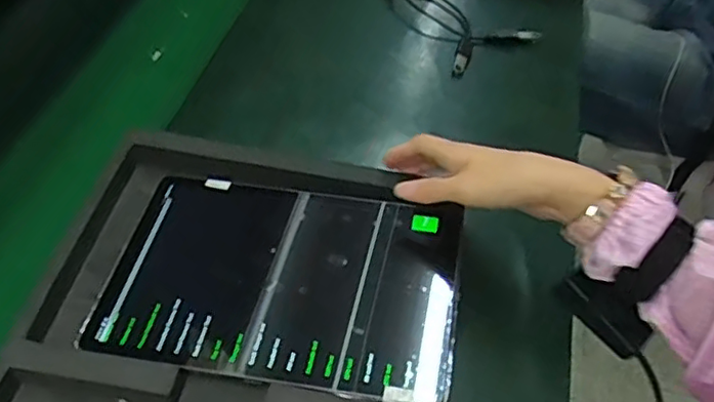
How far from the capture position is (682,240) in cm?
41.0

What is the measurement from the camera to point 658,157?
3.353ft

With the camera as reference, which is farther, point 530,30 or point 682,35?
point 682,35

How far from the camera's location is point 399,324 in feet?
1.475

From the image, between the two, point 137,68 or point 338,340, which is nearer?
point 338,340

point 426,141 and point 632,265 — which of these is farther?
point 426,141

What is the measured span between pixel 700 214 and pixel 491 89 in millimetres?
621

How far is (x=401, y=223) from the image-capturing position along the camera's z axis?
50.3cm

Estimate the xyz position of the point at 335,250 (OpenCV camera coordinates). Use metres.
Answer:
(-0.016, 0.038, 0.490)

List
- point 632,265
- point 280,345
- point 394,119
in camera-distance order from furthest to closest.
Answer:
point 394,119 → point 280,345 → point 632,265

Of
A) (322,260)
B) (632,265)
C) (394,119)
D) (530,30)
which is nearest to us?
(632,265)

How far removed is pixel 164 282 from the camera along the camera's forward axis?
1.555 ft

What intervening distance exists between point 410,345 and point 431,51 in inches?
14.90

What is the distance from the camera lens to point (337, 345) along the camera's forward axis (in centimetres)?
43.8

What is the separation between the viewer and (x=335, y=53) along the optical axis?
70.3cm

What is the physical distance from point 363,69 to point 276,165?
0.188 meters

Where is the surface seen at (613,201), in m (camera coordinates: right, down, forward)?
(0.169, 0.000, 0.417)

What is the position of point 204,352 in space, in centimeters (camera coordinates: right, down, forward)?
(-10.5, 10.4, 44.1)

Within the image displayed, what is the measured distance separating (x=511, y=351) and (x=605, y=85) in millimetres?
563

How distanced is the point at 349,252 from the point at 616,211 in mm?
192

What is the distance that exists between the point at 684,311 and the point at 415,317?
0.583ft

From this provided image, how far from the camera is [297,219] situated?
508 millimetres

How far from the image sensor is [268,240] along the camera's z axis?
50.3 cm
